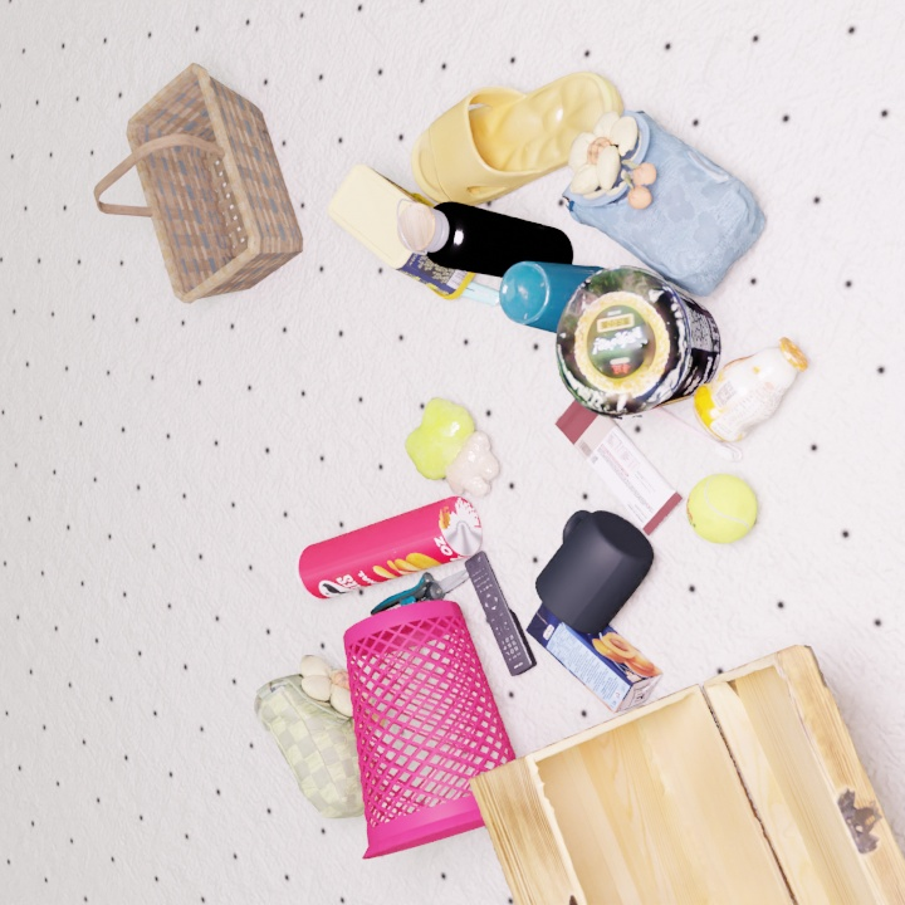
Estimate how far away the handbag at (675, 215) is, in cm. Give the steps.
Opposite edges: (575, 137), (743, 256)
Real span ≈ 18.9 cm
Span in pixels = √((743 - 575)² + (256 - 137)²) = 206 px
Focal length ≈ 1150 px
Distance from the camera = focal length · real span / span in pixels = 1150 · 18.9 / 206 = 105.5 cm
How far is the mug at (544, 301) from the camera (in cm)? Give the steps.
Opposite edges: (506, 270), (600, 270)
Real span ≈ 9.1 cm
Span in pixels = 600 - 506 = 94 px
Distance from the camera = focal length · real span / span in pixels = 1150 · 9.1 / 94 = 111.3 cm
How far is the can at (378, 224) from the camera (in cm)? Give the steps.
Opposite edges: (341, 183), (467, 286)
Real span ≈ 17.2 cm
Span in pixels = √((467 - 341)² + (286 - 183)²) = 163 px
Distance from the camera = focal length · real span / span in pixels = 1150 · 17.2 / 163 = 121.3 cm
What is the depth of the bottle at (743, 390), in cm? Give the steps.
Opposite edges: (705, 429), (797, 345)
Real span ≈ 11.3 cm
Span in pixels = √((797 - 705)² + (429 - 345)²) = 125 px
Distance from the camera = focal length · real span / span in pixels = 1150 · 11.3 / 125 = 104.0 cm
